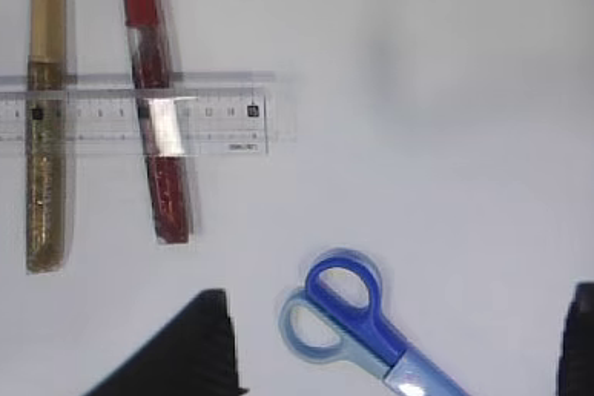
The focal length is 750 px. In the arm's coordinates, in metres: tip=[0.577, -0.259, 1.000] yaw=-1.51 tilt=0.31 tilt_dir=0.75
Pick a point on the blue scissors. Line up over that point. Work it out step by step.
Blue scissors: at (395, 353)
Spot straight below the gripper: (481, 121)
Error right in the image ≈ -0.035 m
Error up in the image ≈ -0.102 m
Image right, in the arm's axes = (cos(yaw), sin(yaw)) = (cos(-1.51), sin(-1.51)) = (0.061, -0.998)
Image up, in the arm's axes = (-sin(yaw), cos(yaw)) = (0.998, 0.061)
Move = error right × image right + error up × image up = -0.035 × (0.061, -0.998) + (-0.102) × (0.998, 0.061) = (-0.104, 0.029) m
Goal = tip + move = (0.577, -0.259) + (-0.104, 0.029) = (0.473, -0.230) m
Distance to move = √((-0.104)² + 0.029²) = 0.108 m
Lined up to begin with (within 0.02 m)? 0.108 ≥ 0.02, so no
